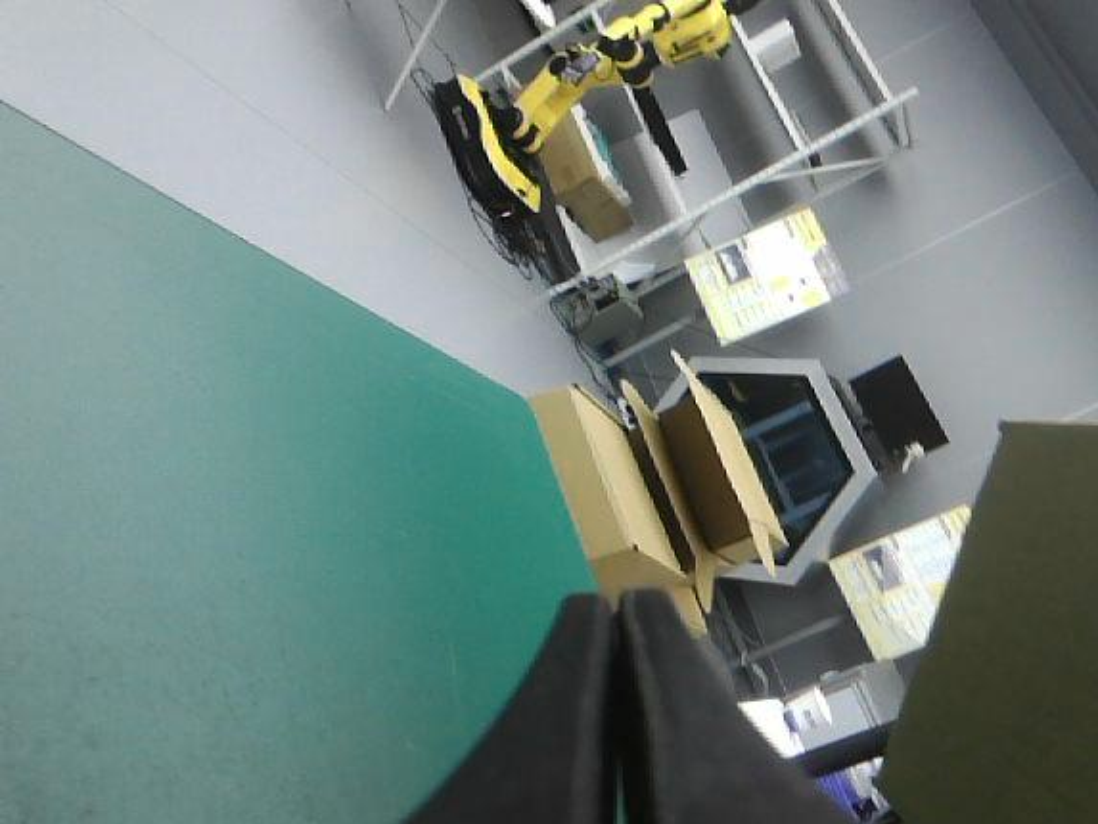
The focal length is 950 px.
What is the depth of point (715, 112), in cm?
401.5
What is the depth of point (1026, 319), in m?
3.350
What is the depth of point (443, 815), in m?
0.072
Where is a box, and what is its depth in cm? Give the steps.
Pixel: (585, 186)
Edges: (555, 193), (607, 165)
Size in the image = sqrt((607 - 555)^2 + (193 - 165)^2) = 59 px
True size ≈ 24.2 cm
Depth = focal length * true size / size in the image = 950 * 24.2 / 59 = 389.7 cm
